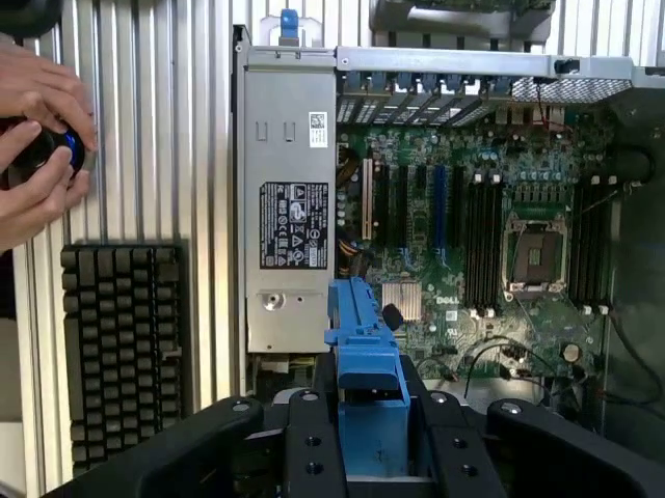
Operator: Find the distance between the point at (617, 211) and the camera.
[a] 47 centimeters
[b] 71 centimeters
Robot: [a]
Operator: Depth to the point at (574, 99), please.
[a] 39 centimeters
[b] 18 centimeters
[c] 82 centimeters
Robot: [a]
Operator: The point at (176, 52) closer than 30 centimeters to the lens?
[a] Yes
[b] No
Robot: [b]
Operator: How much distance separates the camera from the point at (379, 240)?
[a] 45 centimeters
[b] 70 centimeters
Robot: [a]
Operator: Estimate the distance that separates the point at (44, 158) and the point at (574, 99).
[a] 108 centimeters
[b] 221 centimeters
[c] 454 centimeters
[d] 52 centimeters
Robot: [d]
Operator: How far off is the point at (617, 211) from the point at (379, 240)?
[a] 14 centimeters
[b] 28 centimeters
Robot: [b]
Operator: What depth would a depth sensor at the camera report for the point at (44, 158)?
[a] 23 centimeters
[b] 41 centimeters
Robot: [b]
